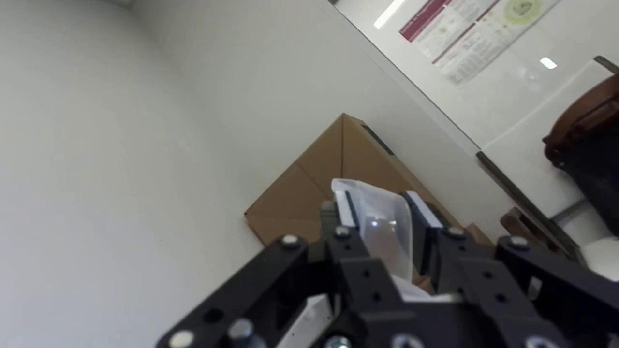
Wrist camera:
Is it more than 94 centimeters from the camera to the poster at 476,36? yes
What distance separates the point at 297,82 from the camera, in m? 1.35 meters
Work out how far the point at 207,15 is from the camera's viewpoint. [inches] 61 inches
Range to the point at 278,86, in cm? 139 centimeters
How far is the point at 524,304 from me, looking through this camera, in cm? 9 centimeters
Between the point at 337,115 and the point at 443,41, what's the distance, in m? 1.20 meters
